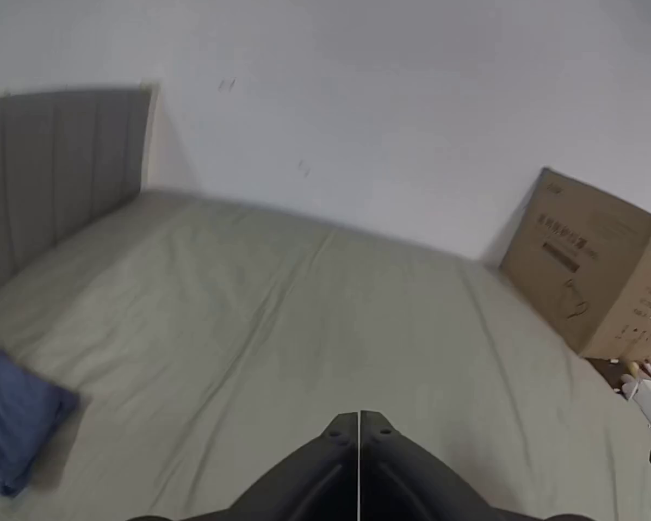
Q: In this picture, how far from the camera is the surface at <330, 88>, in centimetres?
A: 94.7 centimetres
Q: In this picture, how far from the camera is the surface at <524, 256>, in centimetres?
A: 109.8 centimetres
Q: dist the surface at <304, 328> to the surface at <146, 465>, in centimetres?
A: 35.0 centimetres
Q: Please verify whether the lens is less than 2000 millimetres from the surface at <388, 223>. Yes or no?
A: yes
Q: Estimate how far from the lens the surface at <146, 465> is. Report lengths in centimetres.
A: 25.7 centimetres
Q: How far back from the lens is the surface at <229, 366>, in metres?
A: 0.423 metres
